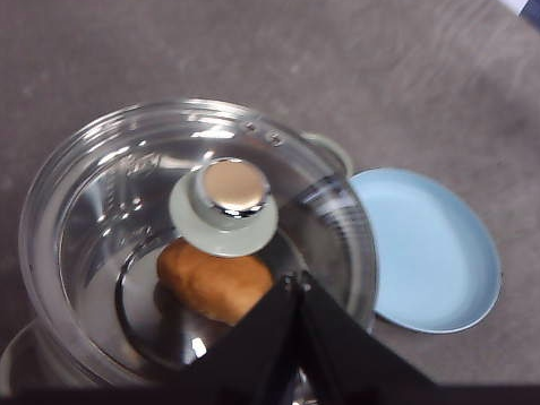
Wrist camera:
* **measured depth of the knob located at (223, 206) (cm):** 31
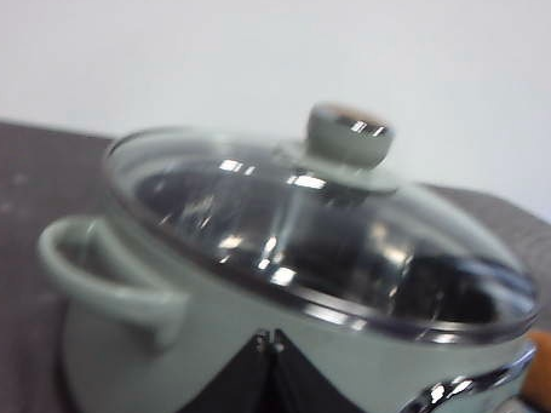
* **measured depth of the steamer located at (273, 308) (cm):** 20
